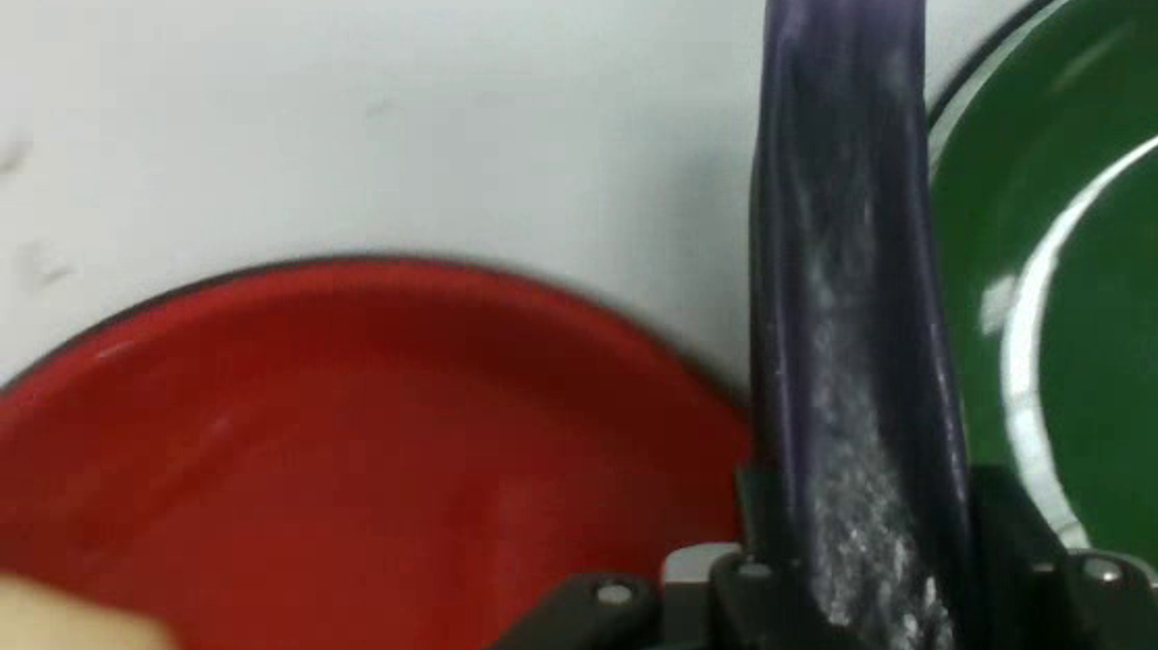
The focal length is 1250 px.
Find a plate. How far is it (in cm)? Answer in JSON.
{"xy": [1129, 146], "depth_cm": 29.5}
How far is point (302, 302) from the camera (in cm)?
28.9
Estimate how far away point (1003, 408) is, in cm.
28.1
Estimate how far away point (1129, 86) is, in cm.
29.3
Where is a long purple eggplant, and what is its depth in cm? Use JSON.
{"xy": [853, 370], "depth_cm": 17.6}
